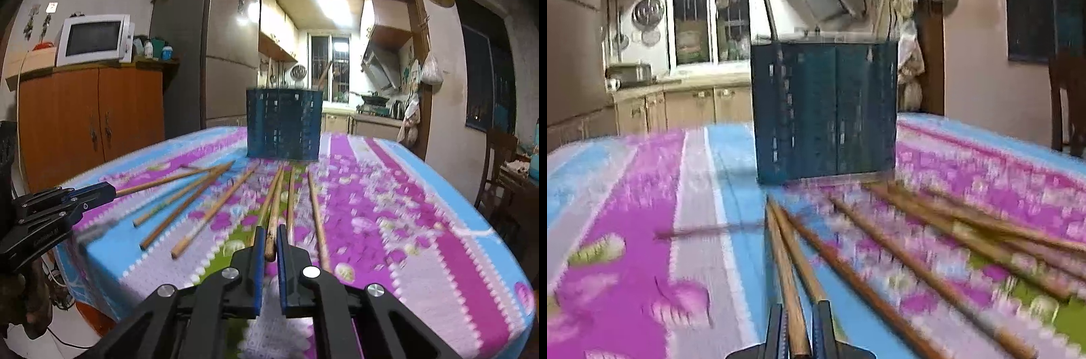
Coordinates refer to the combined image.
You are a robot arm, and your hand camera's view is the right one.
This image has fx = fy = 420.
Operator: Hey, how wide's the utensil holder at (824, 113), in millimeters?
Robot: 142 millimeters
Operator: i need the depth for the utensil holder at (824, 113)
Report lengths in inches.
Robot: 15.1 inches
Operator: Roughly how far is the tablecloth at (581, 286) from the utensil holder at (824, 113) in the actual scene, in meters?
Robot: 0.260 meters
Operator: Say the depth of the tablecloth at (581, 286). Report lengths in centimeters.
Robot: 22.6 centimeters
